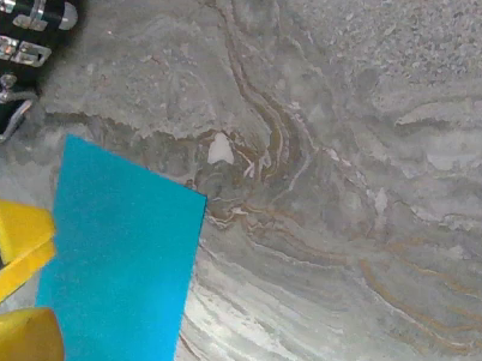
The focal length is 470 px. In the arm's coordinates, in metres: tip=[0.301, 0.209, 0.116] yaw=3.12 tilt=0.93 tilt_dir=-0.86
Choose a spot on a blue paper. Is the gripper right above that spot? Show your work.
Blue paper: at (114, 283)
Where the gripper would land: (477, 288)
Error right in the image ≈ -0.250 m
Error up in the image ≈ -0.007 m
Image right, in the arm's axes = (cos(yaw), sin(yaw)) = (cos(3.12), sin(3.12)) = (-1.000, 0.022)
Image up, in the arm's axes = (-sin(yaw), cos(yaw)) = (-0.022, -1.000)
Move = error right × image right + error up × image up = -0.250 × (-1.000, 0.022) + (-0.007) × (-0.022, -1.000) = (0.250, 0.002) m
Goal = tip + move = (0.301, 0.209) + (0.250, 0.002) = (0.551, 0.211) m
Length of the move = √(0.250² + 0.002²) = 0.250 m
Lined up (within 0.02 m)? 0.250 ≥ 0.02, so no
